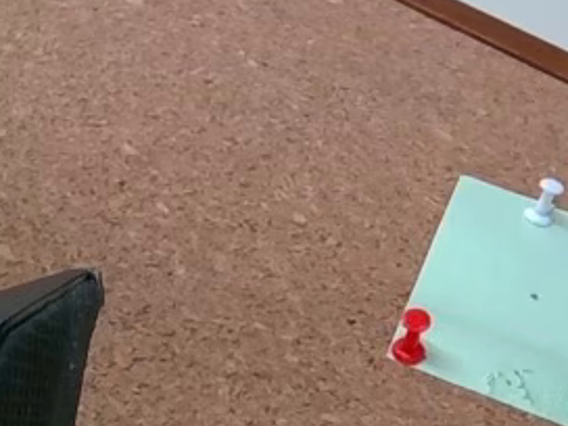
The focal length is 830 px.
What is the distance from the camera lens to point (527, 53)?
0.30 m

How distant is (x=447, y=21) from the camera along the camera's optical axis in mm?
307

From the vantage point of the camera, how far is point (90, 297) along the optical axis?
0.332 feet

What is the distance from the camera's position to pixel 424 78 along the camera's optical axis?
0.913 feet

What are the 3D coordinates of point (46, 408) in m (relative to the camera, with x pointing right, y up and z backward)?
(-0.024, -0.020, -0.085)

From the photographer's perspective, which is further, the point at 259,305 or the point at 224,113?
the point at 224,113

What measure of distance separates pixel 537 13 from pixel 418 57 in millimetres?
91

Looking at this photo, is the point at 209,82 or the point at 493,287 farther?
the point at 209,82

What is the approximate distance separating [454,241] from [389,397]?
0.184 feet

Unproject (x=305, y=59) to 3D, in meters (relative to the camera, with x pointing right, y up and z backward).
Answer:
(0.008, 0.052, -0.277)

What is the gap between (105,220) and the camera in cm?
20.8

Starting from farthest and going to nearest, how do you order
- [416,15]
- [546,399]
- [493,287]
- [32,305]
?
[416,15] → [493,287] → [546,399] → [32,305]

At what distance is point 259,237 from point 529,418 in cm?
7.8

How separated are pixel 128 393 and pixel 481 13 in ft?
0.69

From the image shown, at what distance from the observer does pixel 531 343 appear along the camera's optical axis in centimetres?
19.3

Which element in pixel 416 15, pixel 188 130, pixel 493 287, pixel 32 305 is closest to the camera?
pixel 32 305

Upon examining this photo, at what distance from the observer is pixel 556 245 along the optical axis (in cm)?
22.1

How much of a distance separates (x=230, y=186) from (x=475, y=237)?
0.07 m

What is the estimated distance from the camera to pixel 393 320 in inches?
7.66

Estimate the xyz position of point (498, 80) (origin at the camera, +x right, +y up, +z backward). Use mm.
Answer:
(74, 46, -283)

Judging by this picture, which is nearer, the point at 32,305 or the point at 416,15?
the point at 32,305

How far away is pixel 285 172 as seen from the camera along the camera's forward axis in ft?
0.76
